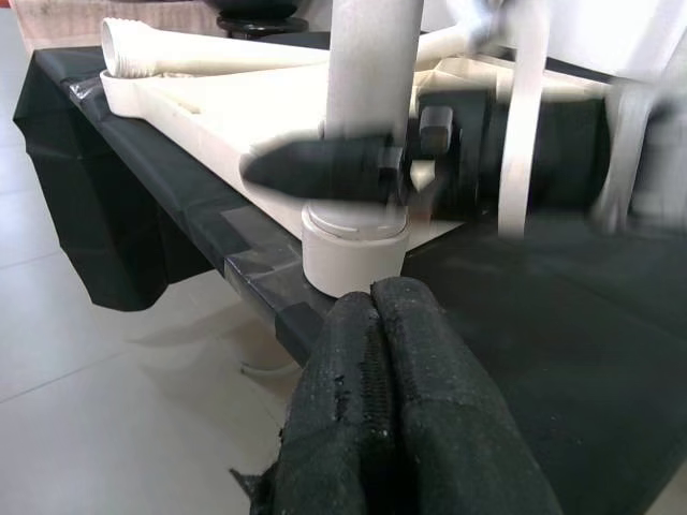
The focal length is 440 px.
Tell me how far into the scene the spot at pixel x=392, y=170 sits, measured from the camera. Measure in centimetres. 16.4 centimetres
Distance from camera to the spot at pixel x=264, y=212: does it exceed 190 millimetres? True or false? true
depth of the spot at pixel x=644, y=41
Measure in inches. 28.1 inches
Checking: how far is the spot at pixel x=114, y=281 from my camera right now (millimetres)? 828 millimetres
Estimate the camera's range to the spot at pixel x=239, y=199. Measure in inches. 12.3 inches
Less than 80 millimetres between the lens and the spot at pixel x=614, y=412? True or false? false
